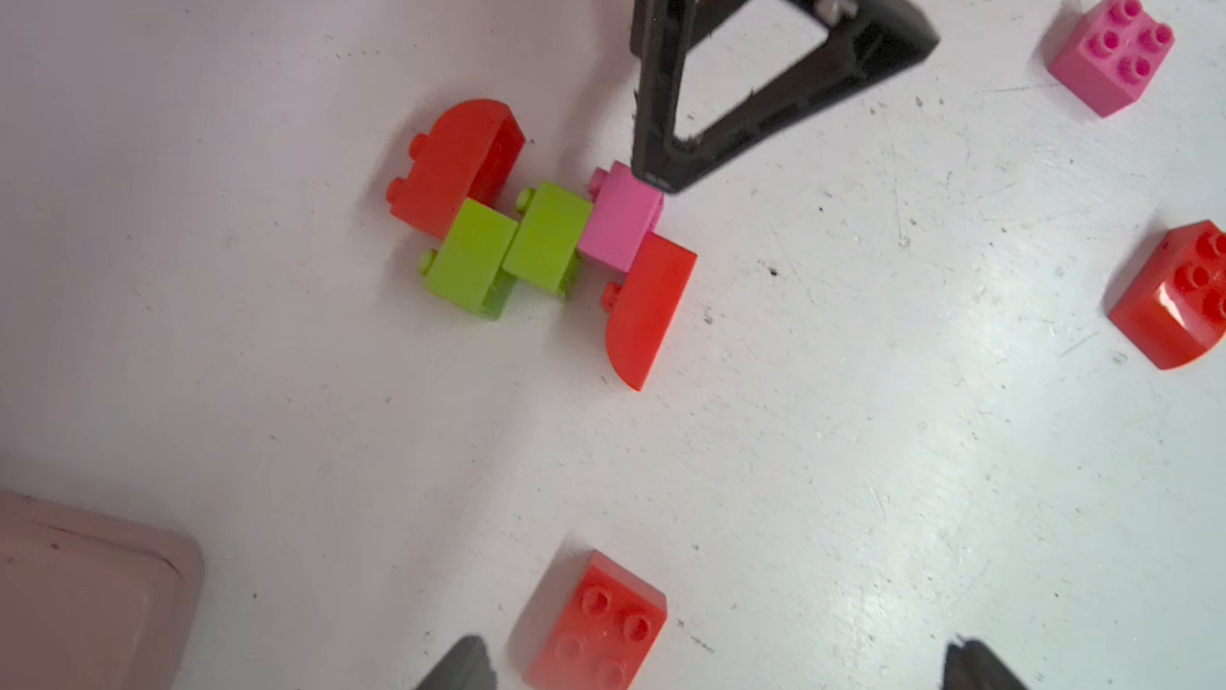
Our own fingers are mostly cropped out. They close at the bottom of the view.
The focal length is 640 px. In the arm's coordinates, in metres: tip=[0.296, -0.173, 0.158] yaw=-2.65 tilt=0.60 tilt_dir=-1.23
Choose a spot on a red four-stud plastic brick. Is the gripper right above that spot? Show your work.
Red four-stud plastic brick: pixel (1179, 307)
Spot straight below the gripper: (671, 510)
Gap right in the picture: about 0.196 m
Gap up in the picture: about 0.071 m
Picture right, in the arm's axes = (cos(yaw), sin(yaw)) = (cos(-2.65), sin(-2.65)) = (-0.882, -0.472)
Picture up, in the arm's axes = (-sin(yaw), cos(yaw)) = (0.472, -0.882)
Move = gap right * picture right + gap up * picture up = 0.196 * (-0.882, -0.472) + 0.071 * (0.472, -0.882) = (-0.139, -0.155) m
Goal = tip + move = (0.296, -0.173) + (-0.139, -0.155) = (0.157, -0.328) m
Distance to move = sqrt((-0.139)^2 + (-0.155)^2) = 0.208 m
Lined up (within 0.02 m)? 0.208 >= 0.02, so no
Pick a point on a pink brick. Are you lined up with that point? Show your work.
Pink brick: pixel (1108, 63)
Spot straight below the gripper: (671, 510)
Gap right in the picture: about 0.172 m
Gap up in the picture: about 0.162 m
Picture right, in the arm's axes = (cos(yaw), sin(yaw)) = (cos(-2.65), sin(-2.65)) = (-0.882, -0.472)
Picture up, in the arm's axes = (-sin(yaw), cos(yaw)) = (0.472, -0.882)
Move = gap right * picture right + gap up * picture up = 0.172 * (-0.882, -0.472) + 0.162 * (0.472, -0.882) = (-0.075, -0.224) m
Goal = tip + move = (0.296, -0.173) + (-0.075, -0.224) = (0.221, -0.397) m
Distance to move = sqrt((-0.075)^2 + (-0.224)^2) = 0.236 m
Lined up (within 0.02 m)? 0.236 >= 0.02, so no
